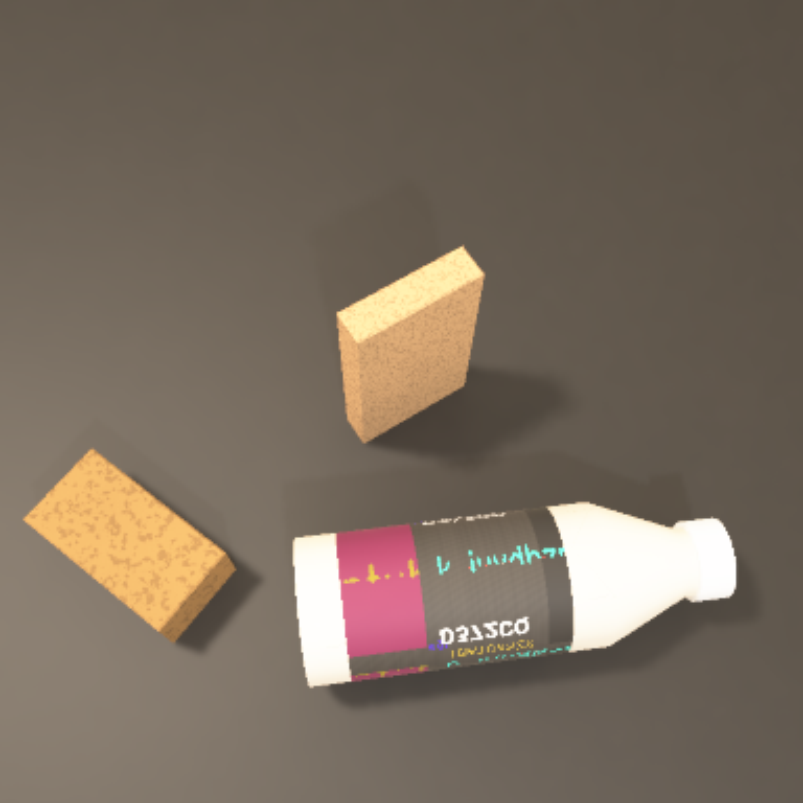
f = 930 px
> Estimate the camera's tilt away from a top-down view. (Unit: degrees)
Approximately 24 degrees.
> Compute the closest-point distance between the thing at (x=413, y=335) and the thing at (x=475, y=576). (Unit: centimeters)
Approximately 4.6 cm.
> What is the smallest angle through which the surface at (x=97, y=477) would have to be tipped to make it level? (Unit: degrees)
Approximately 0 degrees.
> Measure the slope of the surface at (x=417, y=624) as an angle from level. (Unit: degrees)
Approximately 32 degrees.
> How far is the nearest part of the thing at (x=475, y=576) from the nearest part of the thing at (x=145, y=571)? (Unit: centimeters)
Approximately 2.7 cm.
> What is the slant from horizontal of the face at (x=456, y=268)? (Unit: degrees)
Approximately 0 degrees.
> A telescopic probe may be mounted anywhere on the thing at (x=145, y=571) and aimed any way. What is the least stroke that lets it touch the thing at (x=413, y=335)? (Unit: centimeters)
Approximately 7.4 cm.
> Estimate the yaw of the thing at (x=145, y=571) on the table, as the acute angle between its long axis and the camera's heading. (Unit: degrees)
Approximately 55 degrees.
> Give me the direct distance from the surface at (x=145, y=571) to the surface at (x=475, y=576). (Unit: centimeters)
Approximately 12.3 cm.
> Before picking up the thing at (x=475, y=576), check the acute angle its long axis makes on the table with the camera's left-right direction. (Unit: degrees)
Approximately 7 degrees.
